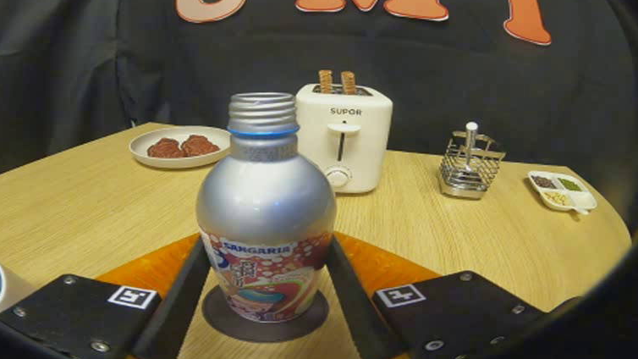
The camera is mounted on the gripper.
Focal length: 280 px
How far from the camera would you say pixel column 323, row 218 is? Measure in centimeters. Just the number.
12.0

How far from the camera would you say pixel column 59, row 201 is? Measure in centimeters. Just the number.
29.5

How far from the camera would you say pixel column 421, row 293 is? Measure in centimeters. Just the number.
9.0

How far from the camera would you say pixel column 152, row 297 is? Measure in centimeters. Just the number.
7.5

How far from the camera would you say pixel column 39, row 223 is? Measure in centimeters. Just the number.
23.4

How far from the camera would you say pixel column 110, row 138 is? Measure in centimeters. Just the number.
57.7

